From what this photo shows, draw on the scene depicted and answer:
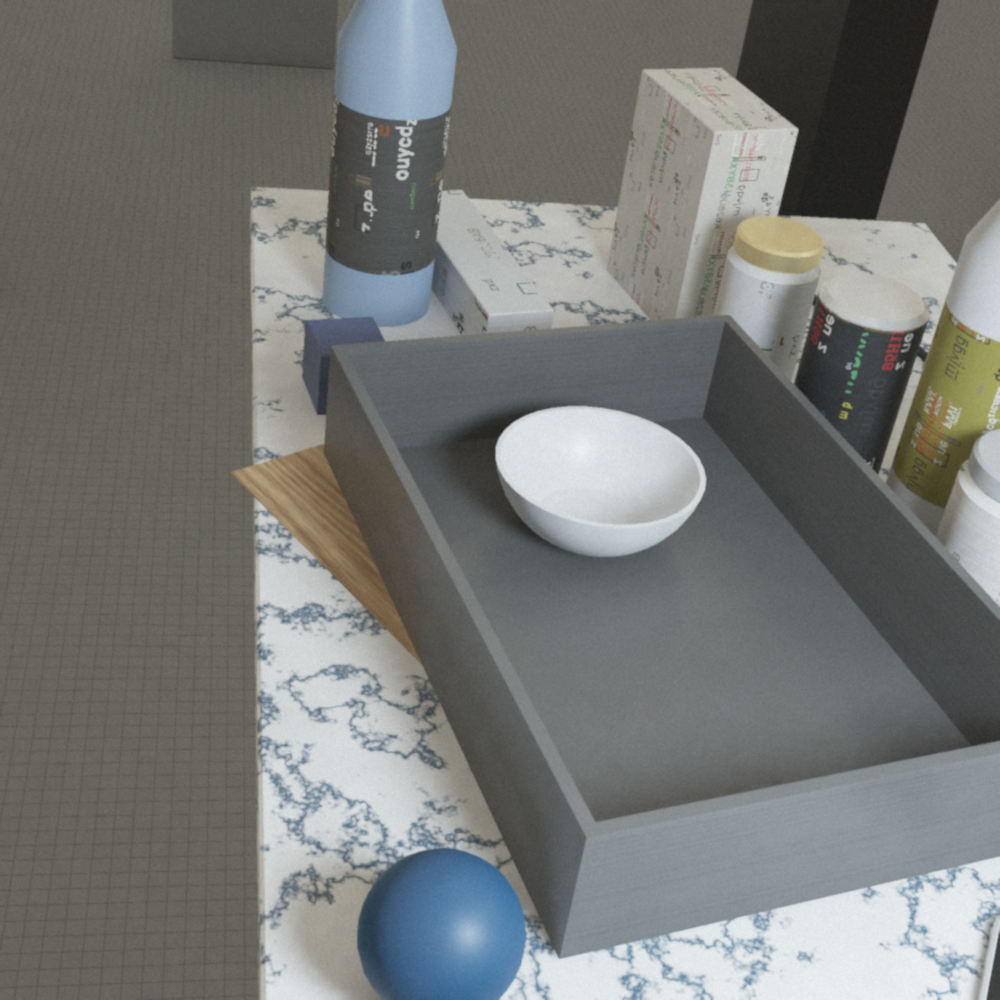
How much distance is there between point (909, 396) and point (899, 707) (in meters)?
0.34

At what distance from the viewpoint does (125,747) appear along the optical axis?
168.8 centimetres

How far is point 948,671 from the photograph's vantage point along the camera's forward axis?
2.583ft

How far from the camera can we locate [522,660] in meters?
0.79

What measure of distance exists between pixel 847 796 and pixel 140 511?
5.004 feet

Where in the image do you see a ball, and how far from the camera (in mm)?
(441, 929), 573 mm

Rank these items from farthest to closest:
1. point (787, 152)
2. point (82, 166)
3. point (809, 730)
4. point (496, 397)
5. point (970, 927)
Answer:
point (82, 166) > point (787, 152) > point (496, 397) > point (809, 730) > point (970, 927)

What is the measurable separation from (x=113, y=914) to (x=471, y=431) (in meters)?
0.81

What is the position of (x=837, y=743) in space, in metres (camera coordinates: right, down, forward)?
(0.168, 0.122, 0.766)

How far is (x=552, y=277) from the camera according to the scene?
3.765 ft

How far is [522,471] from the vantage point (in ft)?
2.93

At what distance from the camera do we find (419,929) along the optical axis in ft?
1.88

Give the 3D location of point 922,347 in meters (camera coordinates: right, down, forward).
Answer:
(0.311, -0.112, 1.129)

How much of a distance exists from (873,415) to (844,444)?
0.07m

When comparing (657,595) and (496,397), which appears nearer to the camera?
(657,595)

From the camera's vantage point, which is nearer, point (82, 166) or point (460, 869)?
point (460, 869)

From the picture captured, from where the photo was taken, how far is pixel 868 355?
896 mm

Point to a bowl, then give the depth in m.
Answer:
[598,479], 0.914 m

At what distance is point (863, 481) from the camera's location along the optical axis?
2.756 feet
